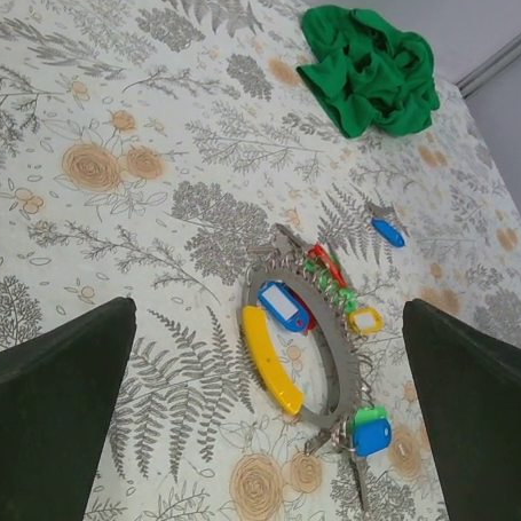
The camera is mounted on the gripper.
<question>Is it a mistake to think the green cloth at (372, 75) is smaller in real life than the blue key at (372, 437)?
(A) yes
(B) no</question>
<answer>(A)</answer>
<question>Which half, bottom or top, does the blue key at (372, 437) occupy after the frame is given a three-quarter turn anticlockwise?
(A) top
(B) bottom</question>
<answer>(B)</answer>
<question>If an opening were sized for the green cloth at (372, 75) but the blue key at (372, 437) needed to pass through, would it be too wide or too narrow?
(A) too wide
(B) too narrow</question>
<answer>(A)</answer>
